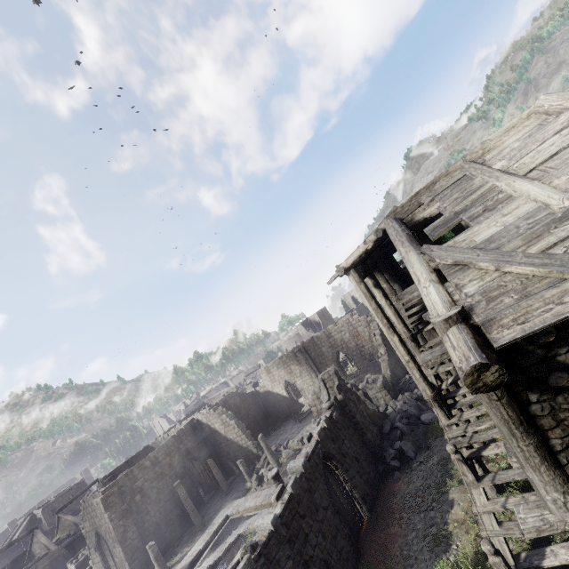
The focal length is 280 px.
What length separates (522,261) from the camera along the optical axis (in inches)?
182

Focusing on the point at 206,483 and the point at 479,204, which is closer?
the point at 479,204

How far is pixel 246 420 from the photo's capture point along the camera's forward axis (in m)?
35.0

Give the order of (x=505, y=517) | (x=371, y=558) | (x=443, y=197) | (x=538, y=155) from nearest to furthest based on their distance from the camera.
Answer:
(x=538, y=155)
(x=443, y=197)
(x=505, y=517)
(x=371, y=558)

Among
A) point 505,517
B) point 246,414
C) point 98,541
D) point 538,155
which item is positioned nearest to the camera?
point 538,155

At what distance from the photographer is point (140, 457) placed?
33250 millimetres

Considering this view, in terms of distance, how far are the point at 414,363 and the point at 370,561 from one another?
775 cm

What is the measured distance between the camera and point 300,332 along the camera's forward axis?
65.4m

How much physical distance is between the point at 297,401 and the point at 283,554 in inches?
1094

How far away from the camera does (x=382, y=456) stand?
50.1 feet

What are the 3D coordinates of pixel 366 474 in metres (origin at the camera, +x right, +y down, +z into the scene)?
(4.07, 9.39, 14.07)

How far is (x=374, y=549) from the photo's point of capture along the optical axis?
35.7 ft

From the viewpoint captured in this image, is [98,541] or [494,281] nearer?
[494,281]

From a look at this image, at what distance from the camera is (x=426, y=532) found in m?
10.1

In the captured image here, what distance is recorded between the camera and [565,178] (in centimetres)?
530

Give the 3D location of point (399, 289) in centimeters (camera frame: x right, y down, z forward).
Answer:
(567, 24, 1400)

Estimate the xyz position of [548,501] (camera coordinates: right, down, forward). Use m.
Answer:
(4.06, 3.35, 4.39)

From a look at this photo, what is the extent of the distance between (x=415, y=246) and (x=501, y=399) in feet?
13.0

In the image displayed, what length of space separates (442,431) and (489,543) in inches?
353

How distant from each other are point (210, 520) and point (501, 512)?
73.1ft

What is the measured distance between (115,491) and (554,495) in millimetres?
27659

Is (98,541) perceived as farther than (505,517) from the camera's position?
Yes

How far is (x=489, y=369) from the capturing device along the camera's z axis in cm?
395
